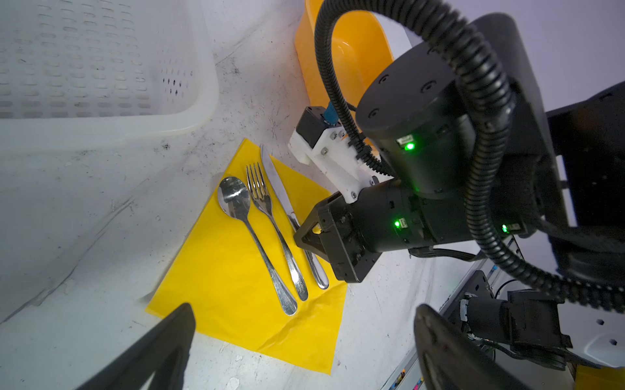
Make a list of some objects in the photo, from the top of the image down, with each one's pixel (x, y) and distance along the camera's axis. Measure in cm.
1. metal fork: [259, 191]; 27.0 cm
2. metal spoon: [233, 197]; 24.3 cm
3. yellow napkin: [219, 269]; 23.0 cm

